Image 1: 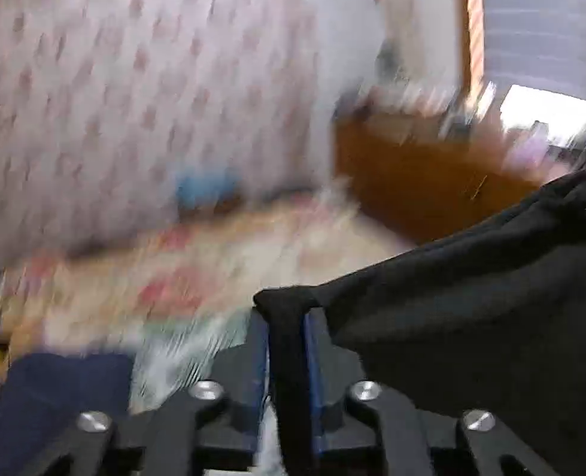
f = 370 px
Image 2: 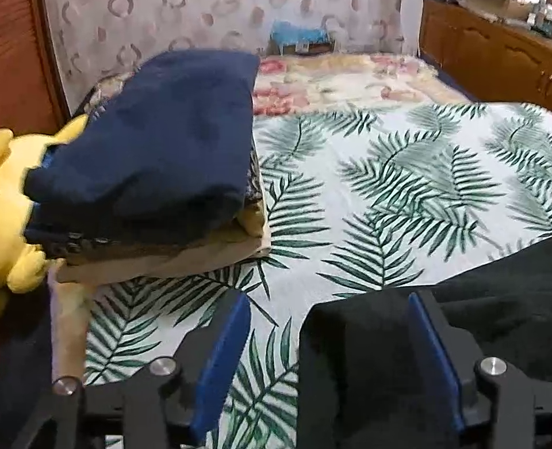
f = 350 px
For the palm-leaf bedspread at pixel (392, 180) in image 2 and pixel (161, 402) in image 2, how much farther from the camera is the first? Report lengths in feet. 0.9
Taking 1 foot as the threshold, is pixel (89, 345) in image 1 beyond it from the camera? yes
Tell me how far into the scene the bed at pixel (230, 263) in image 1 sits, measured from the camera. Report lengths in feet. 4.1
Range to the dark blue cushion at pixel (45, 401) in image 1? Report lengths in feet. 1.0
